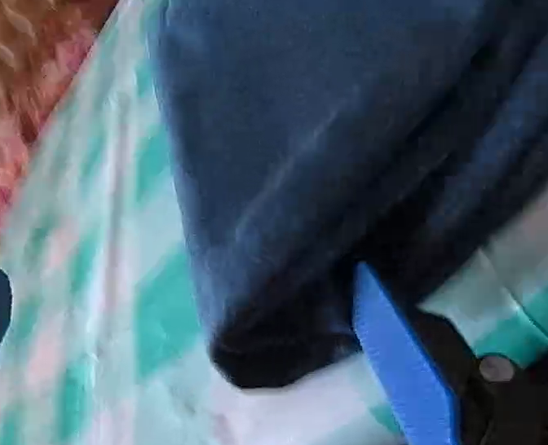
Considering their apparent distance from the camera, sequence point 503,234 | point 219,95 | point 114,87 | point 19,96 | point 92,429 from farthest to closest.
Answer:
point 19,96 > point 114,87 > point 92,429 > point 219,95 > point 503,234

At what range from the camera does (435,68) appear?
0.376 feet

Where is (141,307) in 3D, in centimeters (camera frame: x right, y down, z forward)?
(-6.7, 4.5, 25.3)

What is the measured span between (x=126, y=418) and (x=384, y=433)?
0.136 meters

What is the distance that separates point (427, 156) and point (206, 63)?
0.120 metres

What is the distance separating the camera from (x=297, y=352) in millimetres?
145

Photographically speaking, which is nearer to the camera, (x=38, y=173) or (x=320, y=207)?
(x=320, y=207)

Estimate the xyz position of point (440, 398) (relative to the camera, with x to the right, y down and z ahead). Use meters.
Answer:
(0.029, 0.030, 0.078)

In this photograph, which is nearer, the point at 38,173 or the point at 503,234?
the point at 503,234

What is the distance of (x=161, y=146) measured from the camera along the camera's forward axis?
0.313m

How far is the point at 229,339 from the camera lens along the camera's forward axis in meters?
0.141

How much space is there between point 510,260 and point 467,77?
0.046m

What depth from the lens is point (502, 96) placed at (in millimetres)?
114

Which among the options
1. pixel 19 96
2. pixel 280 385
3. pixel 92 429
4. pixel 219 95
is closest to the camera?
pixel 280 385

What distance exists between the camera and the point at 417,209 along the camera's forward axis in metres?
0.127

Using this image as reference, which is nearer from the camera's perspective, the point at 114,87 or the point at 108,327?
the point at 108,327

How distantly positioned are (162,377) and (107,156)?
0.785 ft

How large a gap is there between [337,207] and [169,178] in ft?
0.587

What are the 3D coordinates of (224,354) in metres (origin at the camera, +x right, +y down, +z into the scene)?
(-0.013, 0.039, 0.145)

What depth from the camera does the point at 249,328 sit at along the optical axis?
139mm

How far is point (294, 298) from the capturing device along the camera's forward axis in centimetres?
13.7

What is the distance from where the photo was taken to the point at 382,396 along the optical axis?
13.1 centimetres

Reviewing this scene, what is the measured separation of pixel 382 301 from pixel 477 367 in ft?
0.094
